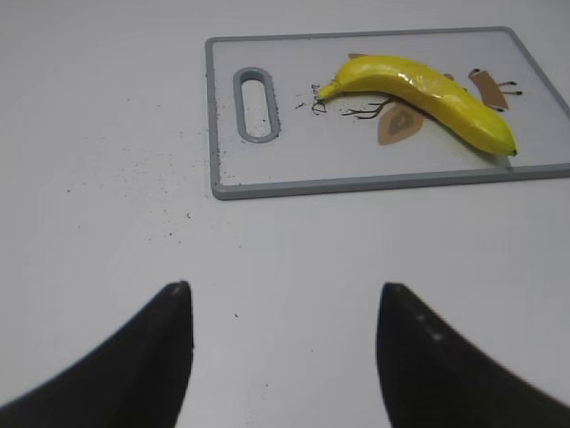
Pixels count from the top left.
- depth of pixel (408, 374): 98 mm.
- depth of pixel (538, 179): 439 mm.
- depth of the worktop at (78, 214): 406 mm.
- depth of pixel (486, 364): 84 mm.
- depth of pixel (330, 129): 466 mm.
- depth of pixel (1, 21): 575 mm.
